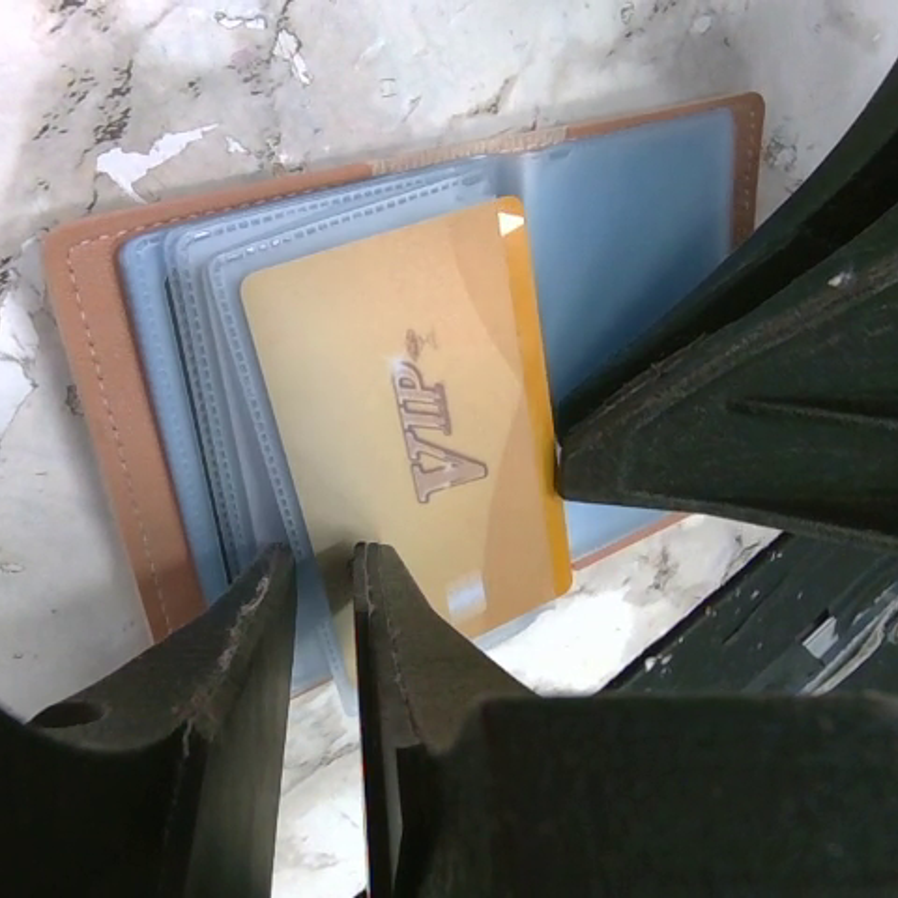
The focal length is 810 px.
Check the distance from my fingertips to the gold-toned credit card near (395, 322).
4.5 cm

